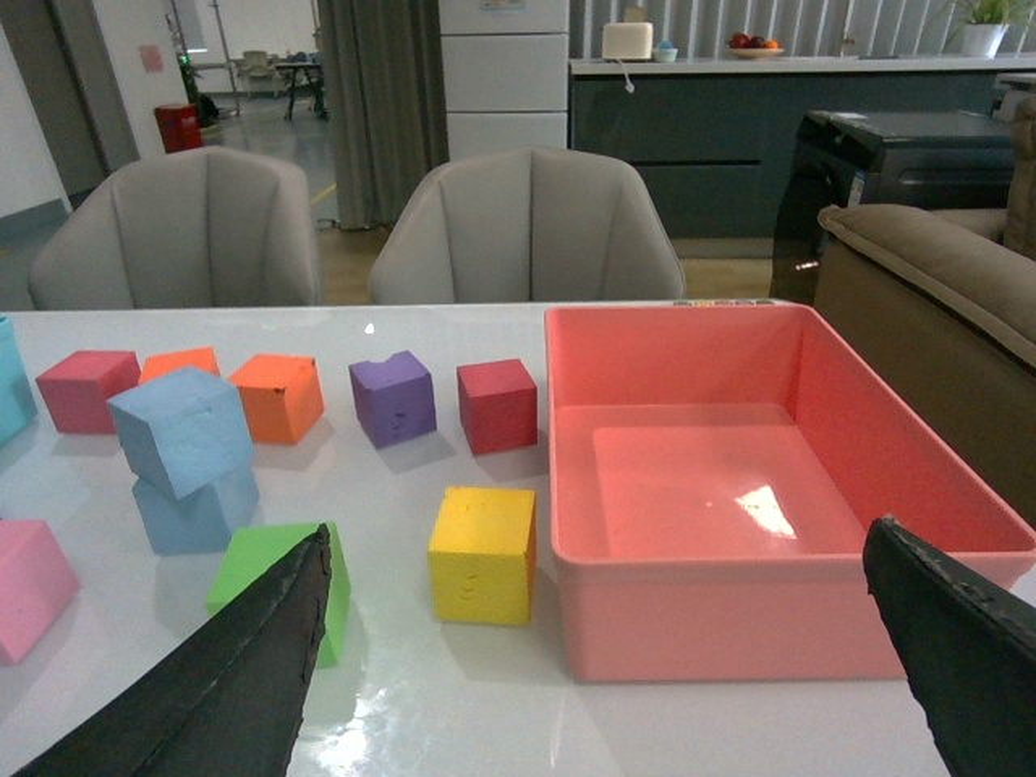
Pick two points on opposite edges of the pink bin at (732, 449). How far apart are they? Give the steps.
Physical size ≈ 28.9 cm
Opposite edges: (552, 495), (987, 488)
Size in the image = sqrt((987 - 552)^2 + (495 - 488)^2) = 435 px
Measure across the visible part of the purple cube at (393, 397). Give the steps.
Physical size ≈ 7.3 cm
Opposite edges: (384, 361), (405, 439)
Size in the image = sqrt((405 - 384)^2 + (439 - 361)^2) = 81 px
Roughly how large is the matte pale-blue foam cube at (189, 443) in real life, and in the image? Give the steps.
Physical size ≈ 7.9 cm
Opposite edges: (163, 375), (205, 484)
Size in the image = sqrt((205 - 163)^2 + (484 - 375)^2) = 117 px
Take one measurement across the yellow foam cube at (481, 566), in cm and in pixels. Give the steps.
Physical size ≈ 8.4 cm
Opposite edges: (481, 488), (481, 622)
Size in the image = 622 - 488 = 134 px
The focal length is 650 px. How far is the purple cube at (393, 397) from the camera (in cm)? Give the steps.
Distance from the camera = focal length * physical size / size in the image = 650 * 7.3 / 81 = 58.6 cm
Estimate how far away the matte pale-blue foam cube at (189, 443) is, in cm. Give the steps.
Distance from the camera = focal length * physical size / size in the image = 650 * 7.9 / 117 = 43.9 cm
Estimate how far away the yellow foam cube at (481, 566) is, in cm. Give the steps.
Distance from the camera = focal length * physical size / size in the image = 650 * 8.4 / 134 = 40.7 cm
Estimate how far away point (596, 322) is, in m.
0.60
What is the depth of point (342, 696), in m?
0.37
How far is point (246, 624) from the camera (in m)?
0.08
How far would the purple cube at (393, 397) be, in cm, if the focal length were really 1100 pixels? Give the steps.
Distance from the camera = focal length * physical size / size in the image = 1100 * 7.3 / 81 = 99.1 cm
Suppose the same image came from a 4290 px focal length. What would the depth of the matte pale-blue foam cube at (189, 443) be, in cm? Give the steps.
Distance from the camera = focal length * physical size / size in the image = 4290 * 7.9 / 117 = 289.7 cm
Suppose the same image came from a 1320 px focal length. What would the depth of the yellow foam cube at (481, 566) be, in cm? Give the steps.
Distance from the camera = focal length * physical size / size in the image = 1320 * 8.4 / 134 = 82.7 cm
